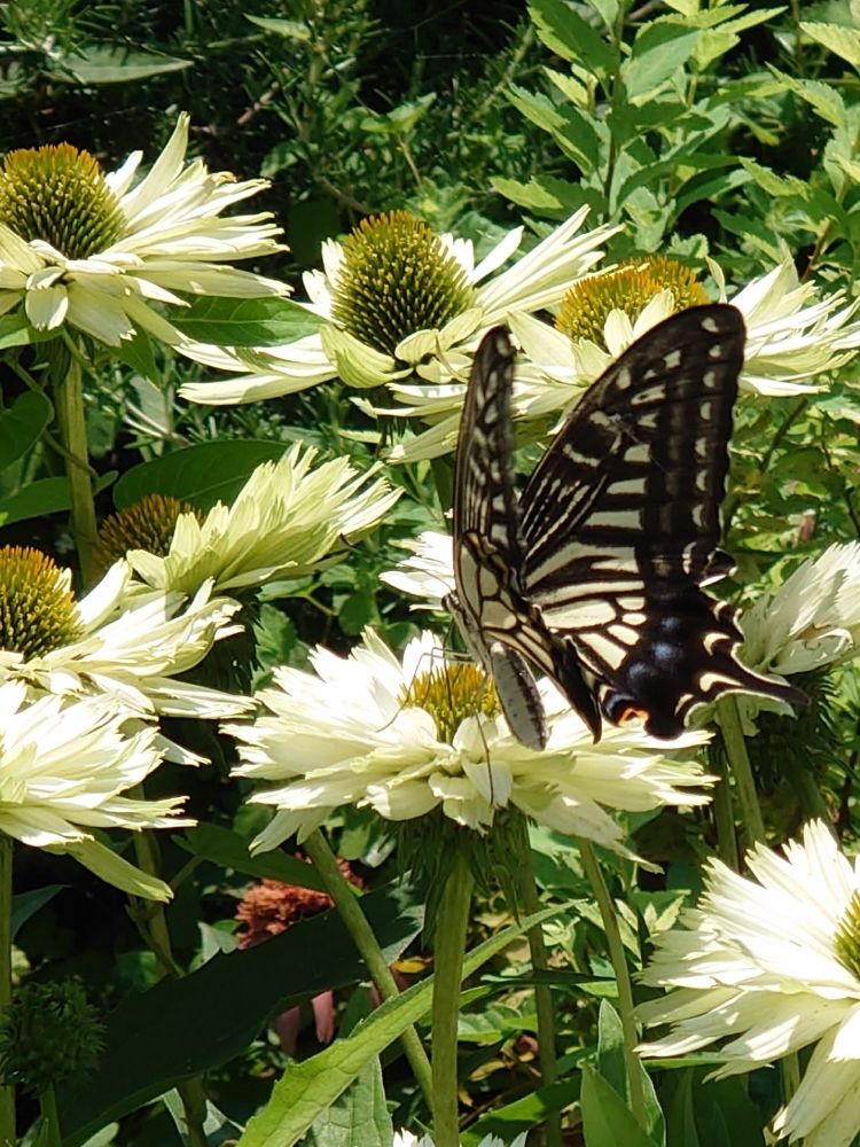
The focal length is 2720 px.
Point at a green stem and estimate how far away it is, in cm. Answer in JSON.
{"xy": [620, 980], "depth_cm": 45.7}
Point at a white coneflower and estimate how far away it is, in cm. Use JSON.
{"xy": [440, 749], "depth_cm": 44.3}
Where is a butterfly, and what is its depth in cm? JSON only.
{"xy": [607, 535], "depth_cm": 47.5}
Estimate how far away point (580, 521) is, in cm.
47.7
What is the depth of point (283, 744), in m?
0.452
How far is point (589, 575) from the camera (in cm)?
47.9
